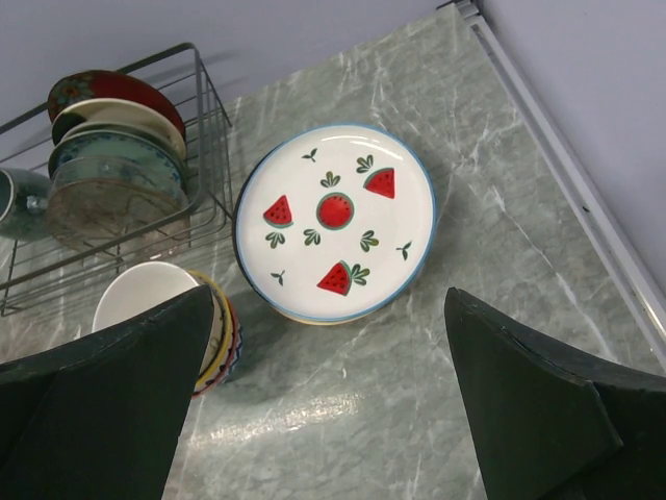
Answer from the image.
### Okay, the point at (401,279) versus the point at (437,125): which one's closer to the camera?
Comparing the point at (401,279) with the point at (437,125), the nearer to the camera is the point at (401,279).

### Please compare the point at (455,183) and the point at (587,479) and say which is nearer to the camera.
In this photo, of the point at (455,183) and the point at (587,479), the one closer to the camera is the point at (587,479).

### how far away is the point at (189,393) from the camera in this shot
(in inches)
Along the camera's viewing axis, the point at (189,393) is 5.1 in out.

